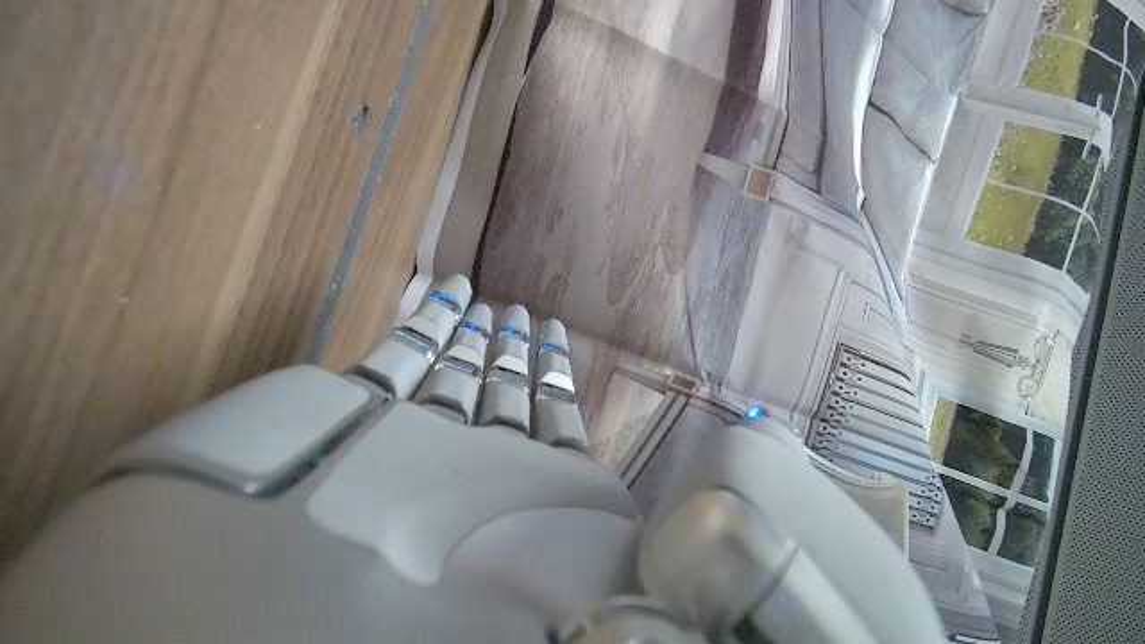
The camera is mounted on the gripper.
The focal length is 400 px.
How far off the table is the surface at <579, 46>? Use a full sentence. The surface at <579, 46> is 3.3 inches above the table.
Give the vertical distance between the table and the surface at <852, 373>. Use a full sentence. The surface at <852, 373> is 16.8 inches above the table.
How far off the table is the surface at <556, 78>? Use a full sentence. Measured up from the table, the surface at <556, 78> is at 2.9 inches.
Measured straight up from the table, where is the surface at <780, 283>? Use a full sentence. Relative to the table, the height of the surface at <780, 283> is 12.7 inches.
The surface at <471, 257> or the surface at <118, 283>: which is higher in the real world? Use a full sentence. The one that's higher is the surface at <471, 257>.
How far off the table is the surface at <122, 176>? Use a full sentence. The surface at <122, 176> is 0.0 inches above the table.
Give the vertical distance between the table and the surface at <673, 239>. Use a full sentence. The surface at <673, 239> is 8.3 inches above the table.
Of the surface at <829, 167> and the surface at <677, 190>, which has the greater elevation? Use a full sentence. The one that's higher is the surface at <829, 167>.
